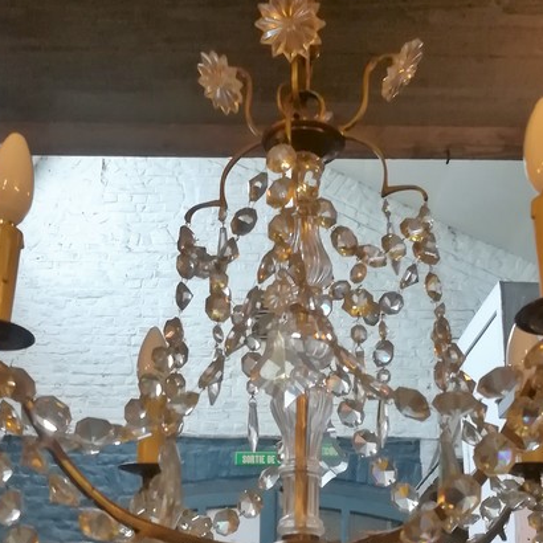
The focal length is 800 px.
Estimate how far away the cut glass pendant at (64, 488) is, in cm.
46.6
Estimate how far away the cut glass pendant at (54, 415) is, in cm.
46.7
